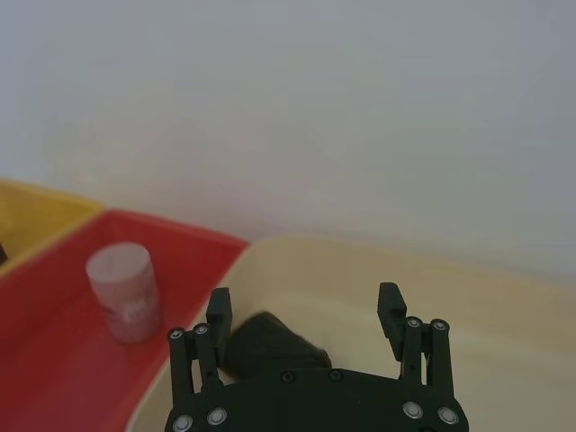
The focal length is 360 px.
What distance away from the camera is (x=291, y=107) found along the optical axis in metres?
0.344

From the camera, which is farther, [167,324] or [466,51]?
[167,324]

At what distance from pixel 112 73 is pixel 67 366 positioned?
11.73 inches

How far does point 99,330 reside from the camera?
33.3 cm

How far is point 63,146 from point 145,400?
15.62 inches

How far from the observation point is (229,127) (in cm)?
37.5

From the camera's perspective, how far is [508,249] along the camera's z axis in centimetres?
35.0

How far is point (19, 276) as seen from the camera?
301mm

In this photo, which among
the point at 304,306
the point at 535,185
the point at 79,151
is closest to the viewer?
the point at 535,185

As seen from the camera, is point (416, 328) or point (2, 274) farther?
point (2, 274)

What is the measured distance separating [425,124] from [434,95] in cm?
2.5

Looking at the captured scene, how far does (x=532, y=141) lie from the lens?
0.298m

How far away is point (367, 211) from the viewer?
37.5 cm

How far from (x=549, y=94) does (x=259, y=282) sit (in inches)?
11.66

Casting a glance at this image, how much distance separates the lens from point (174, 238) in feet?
1.208

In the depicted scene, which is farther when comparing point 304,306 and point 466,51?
point 304,306

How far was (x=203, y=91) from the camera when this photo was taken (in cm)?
36.3

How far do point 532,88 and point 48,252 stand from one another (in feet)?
1.437

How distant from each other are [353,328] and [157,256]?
222mm

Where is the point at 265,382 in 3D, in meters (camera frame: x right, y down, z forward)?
(-0.007, 0.051, 0.109)

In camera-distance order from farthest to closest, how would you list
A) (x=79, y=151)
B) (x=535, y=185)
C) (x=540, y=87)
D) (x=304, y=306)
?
(x=79, y=151) → (x=304, y=306) → (x=535, y=185) → (x=540, y=87)

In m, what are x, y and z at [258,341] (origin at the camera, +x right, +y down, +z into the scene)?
(-0.023, 0.098, 0.275)

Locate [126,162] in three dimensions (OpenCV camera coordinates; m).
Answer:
(-0.204, -0.067, 0.446)
